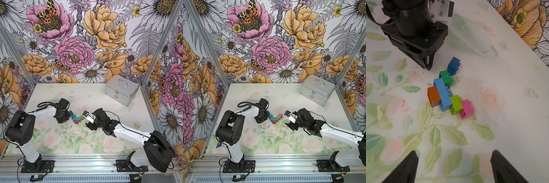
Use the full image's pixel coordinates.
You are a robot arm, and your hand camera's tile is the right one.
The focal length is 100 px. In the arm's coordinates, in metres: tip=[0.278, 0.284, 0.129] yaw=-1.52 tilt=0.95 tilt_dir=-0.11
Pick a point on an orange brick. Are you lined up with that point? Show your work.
Orange brick: at (433, 96)
Going straight down, the gripper lands at: (441, 152)
Error right in the image ≈ -0.026 m
Error up in the image ≈ 0.094 m
Image right, in the arm's axes = (cos(yaw), sin(yaw)) = (cos(-1.52), sin(-1.52)) = (0.051, -0.999)
Image up, in the arm's axes = (-sin(yaw), cos(yaw)) = (0.999, 0.051)
Move = error right × image right + error up × image up = -0.026 × (0.051, -0.999) + 0.094 × (0.999, 0.051) = (0.093, 0.031) m
Target = tip + move = (0.278, 0.284) + (0.093, 0.031) = (0.371, 0.315) m
Distance to move = √(0.093² + 0.031²) = 0.098 m
Lined up (within 0.02 m)? 0.098 ≥ 0.02, so no
